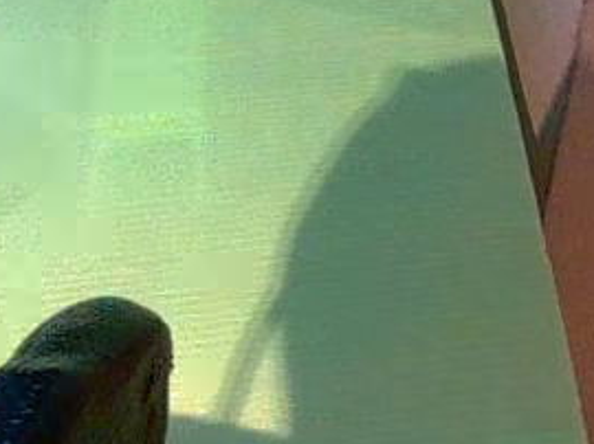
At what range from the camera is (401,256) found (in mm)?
256

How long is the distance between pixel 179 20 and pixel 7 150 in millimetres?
72

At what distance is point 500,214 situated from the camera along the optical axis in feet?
0.85

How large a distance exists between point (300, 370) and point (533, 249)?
7.5 cm

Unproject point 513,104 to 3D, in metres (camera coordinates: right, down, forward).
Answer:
(0.069, -0.037, 0.276)

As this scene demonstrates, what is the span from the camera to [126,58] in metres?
0.31

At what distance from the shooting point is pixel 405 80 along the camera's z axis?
288mm

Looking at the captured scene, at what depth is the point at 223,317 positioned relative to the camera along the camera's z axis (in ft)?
0.83

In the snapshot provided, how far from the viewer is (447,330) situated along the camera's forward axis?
0.24m

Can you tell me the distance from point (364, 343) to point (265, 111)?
0.09m

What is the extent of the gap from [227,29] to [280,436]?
144 millimetres

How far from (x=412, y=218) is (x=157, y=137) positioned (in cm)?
8.6

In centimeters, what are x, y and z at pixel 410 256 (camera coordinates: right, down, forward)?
(3.3, 1.0, 25.6)

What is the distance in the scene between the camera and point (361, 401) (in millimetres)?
235

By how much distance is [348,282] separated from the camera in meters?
0.25

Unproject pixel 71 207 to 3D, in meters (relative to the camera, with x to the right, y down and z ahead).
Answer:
(-0.068, -0.004, 0.279)

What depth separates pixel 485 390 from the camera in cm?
23.2

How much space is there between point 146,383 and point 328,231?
172 mm
